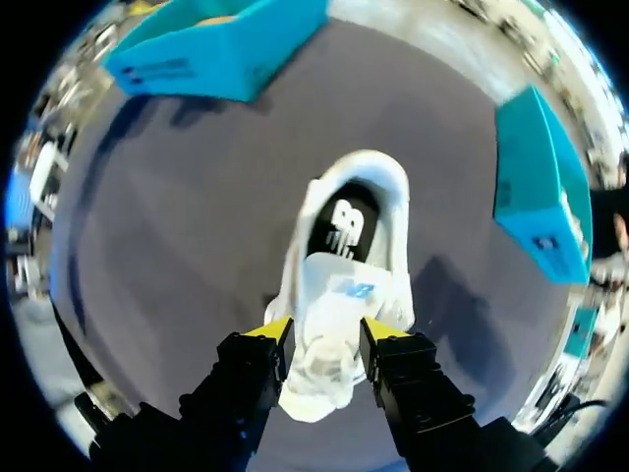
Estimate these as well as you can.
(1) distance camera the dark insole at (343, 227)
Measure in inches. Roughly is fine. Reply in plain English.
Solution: The depth is 8 in.
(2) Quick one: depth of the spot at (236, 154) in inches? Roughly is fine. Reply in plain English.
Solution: The spot at (236, 154) sits about 9 in away.
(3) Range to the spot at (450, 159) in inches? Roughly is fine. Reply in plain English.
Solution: That's 10 in.
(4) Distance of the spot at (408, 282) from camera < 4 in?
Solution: No
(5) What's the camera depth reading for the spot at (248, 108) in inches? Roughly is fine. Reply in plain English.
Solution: Its depth is about 9 in.
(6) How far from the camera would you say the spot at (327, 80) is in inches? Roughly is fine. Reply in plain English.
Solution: About 10 in from the camera.
